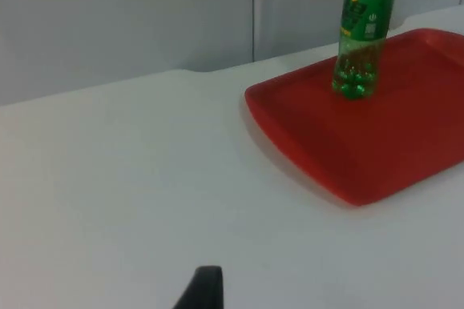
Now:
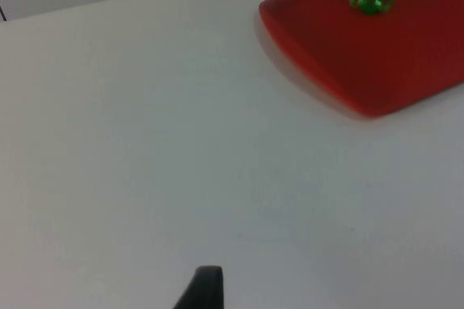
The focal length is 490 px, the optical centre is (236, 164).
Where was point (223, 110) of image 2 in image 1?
[210, 201]
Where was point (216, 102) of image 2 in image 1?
[202, 192]
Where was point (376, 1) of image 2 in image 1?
[358, 87]
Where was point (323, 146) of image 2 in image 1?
[311, 240]
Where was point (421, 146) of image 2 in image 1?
[409, 239]
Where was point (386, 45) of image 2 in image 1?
[370, 131]
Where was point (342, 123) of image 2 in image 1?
[329, 215]
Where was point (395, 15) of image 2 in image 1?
[378, 101]
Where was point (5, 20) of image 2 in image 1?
out of view
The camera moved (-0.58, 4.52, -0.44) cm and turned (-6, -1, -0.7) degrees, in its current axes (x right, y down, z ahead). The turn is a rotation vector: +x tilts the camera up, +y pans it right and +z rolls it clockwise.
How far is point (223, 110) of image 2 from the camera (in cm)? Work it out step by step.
In image 1: (210, 201)
Lens distortion: small
Corrected for the turn = (210, 201) rotated by (6, 1, 0.7) degrees = (218, 149)
Disparity in y = 149 - 110 = 39 px
Pixels from centre = 149 - 164 = -15 px
Depth = (focal length * move down - pixels from centre * move ahead) / disparity = (490 * 4.52 - (-15) * (-0.44)) / 39 = (2214.8 - 6.6) / 39 = 2208.2 / 39 = 56.6 cm
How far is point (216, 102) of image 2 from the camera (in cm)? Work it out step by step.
In image 1: (202, 192)
Lens distortion: small
Corrected for the turn = (202, 192) rotated by (6, 1, 0.7) degrees = (211, 140)
Disparity in y = 140 - 102 = 38 px
Pixels from centre = 140 - 164 = -24 px
Depth = (focal length * move down - pixels from centre * move ahead) / disparity = (490 * 4.52 - (-24) * (-0.44)) / 38 = (2214.8 - 10.56) / 38 = 2204.24 / 38 = 58.0 cm
